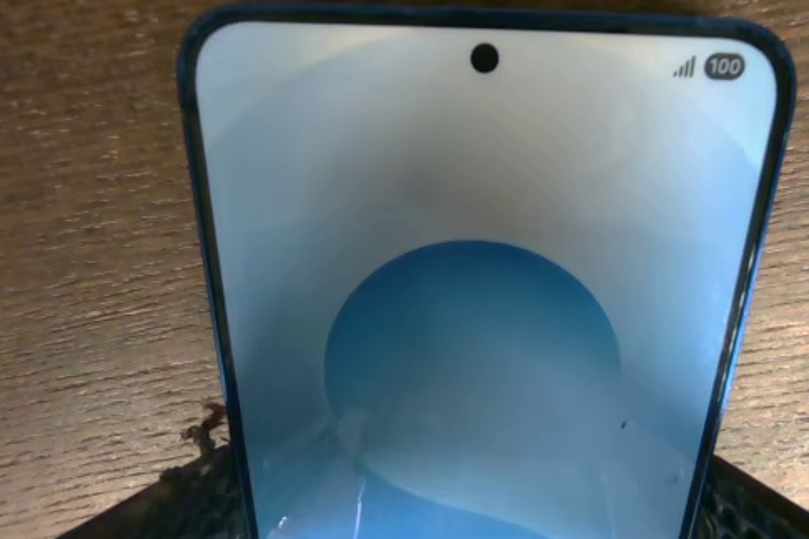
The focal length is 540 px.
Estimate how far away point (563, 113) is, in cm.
6.5
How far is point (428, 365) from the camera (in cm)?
7.6
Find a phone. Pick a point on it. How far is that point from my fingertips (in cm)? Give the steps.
Where the fingertips would meet: pixel (473, 480), depth ~ 9.5 cm
Phone: pixel (486, 173), depth ~ 6.7 cm
Forward = object depth - fingertip depth = 6.7 - 9.5 = -2.8 cm
Right of the fingertips ~ 0.2 cm
Down from the fingertips ~ -4.8 cm
Straight-line distance = sqrt(forward**2 + right**2 + down**2) = sqrt((-2.8)**2 + 0.2**2 + (-4.8)**2) = 5.6 cm
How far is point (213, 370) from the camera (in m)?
0.091
